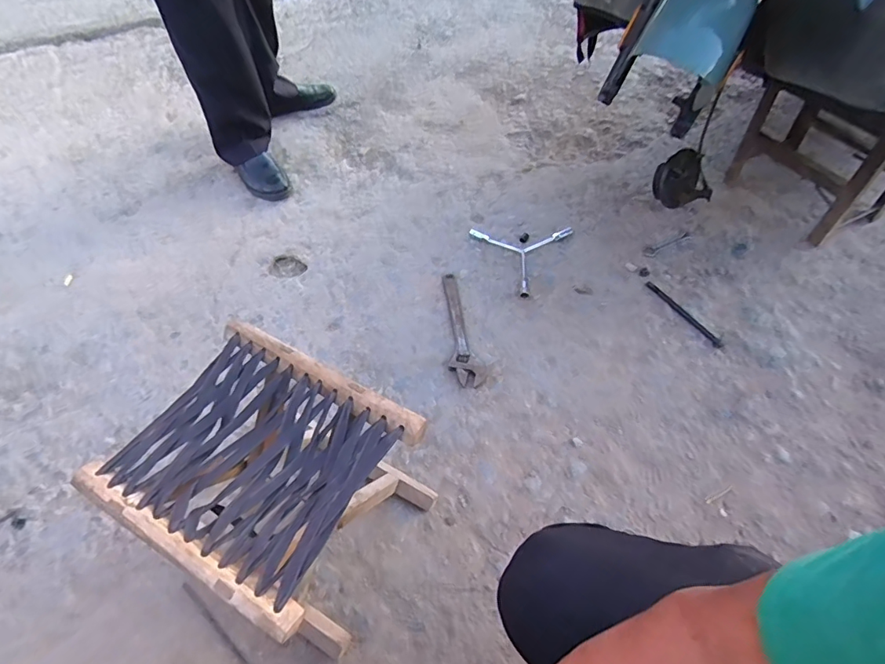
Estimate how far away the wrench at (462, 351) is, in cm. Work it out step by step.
Edge pixels: (442, 277), (481, 385)
Real span parallel to the image plane ≈ 23.4 cm
Span in the image = √((481 - 442)² + (385 - 277)²) = 115 px
Focal length ≈ 490 px
Depth = focal length · real span / span in the image = 490 · 23.4 / 115 = 99.7 cm
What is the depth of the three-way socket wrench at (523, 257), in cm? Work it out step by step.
Edge pixels: (469, 234), (573, 232)
Real span parallel to the image plane ≈ 23.7 cm
Span in the image = √((573 - 469)² + (234 - 232)²) = 104 px
Depth = focal length · real span / span in the image = 490 · 23.7 / 104 = 111.7 cm
